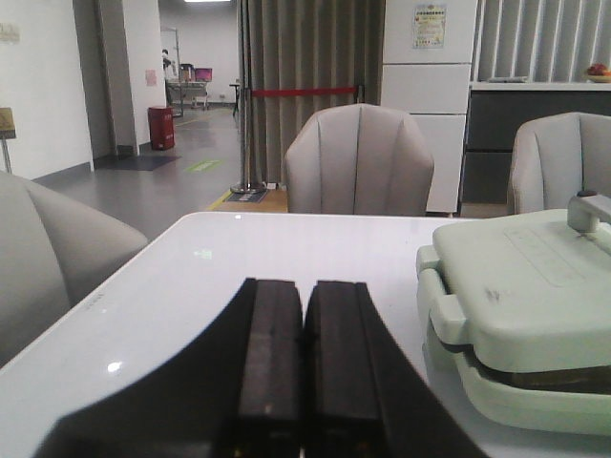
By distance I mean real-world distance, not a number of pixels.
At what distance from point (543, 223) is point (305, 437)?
49.6 cm

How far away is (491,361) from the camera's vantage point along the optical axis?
33.8 cm

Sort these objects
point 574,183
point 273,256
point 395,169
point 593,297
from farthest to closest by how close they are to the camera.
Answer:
point 395,169 > point 574,183 > point 273,256 > point 593,297

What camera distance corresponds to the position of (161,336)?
1.687 feet

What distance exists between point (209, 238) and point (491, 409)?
22.58 inches

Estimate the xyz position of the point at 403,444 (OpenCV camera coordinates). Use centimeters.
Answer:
(1.3, 3.3, 6.5)

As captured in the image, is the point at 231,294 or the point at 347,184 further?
the point at 347,184

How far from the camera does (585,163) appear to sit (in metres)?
1.319

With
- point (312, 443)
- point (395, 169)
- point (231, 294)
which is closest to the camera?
point (312, 443)

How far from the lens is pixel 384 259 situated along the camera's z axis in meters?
0.725

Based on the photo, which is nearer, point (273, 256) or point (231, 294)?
point (231, 294)

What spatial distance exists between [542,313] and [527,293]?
3.0 cm

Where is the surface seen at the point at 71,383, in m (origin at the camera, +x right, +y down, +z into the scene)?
(-0.218, 0.163, 0.438)

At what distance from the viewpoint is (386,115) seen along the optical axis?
62.75 inches

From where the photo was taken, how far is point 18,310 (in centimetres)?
62.1

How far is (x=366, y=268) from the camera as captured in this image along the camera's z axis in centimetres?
69.0

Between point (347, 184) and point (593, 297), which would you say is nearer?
point (593, 297)

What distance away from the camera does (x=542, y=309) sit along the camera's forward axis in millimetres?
346

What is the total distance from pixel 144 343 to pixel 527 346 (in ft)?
1.223

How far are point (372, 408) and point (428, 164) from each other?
146.9 centimetres

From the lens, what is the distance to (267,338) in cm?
9.0

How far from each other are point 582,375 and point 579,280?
0.074 m

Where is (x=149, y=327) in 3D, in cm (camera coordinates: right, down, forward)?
(-17.7, 13.5, 53.2)
